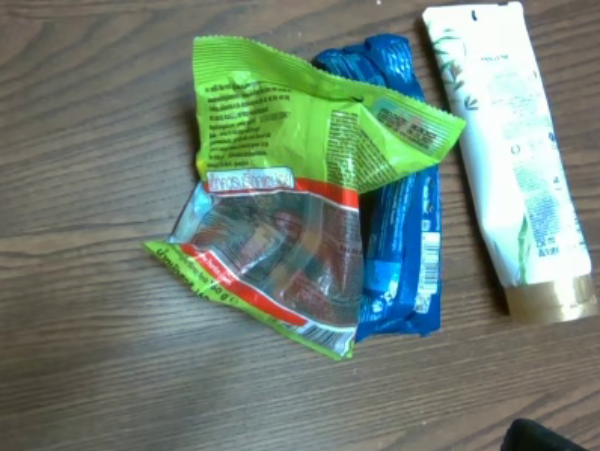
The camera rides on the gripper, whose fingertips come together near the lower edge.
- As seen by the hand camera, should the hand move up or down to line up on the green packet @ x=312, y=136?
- up
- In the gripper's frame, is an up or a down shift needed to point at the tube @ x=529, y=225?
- down
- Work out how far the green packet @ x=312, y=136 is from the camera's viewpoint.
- ~9.7 inches
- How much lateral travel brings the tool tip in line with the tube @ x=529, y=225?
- 7.1 inches to the right
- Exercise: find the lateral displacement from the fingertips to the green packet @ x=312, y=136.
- 1.5 inches to the right
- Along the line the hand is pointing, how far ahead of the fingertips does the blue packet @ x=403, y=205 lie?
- ~7.7 inches
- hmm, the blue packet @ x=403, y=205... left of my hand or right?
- right
